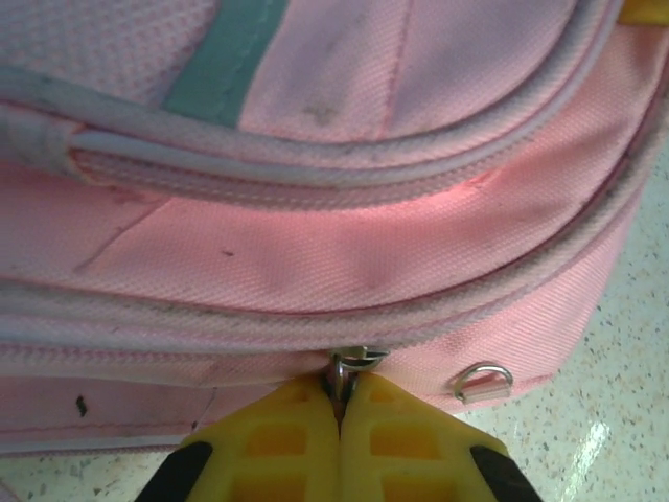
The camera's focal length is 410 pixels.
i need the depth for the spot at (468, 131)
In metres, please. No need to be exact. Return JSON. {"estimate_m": 0.06}
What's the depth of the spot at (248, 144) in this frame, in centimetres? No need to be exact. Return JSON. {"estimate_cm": 5}
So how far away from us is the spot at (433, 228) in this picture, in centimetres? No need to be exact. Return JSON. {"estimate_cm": 8}
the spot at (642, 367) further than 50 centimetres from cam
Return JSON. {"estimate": false}
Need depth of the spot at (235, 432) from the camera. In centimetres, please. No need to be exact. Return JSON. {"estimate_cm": 7}
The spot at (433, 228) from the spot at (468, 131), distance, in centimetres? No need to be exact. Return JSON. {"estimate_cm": 2}
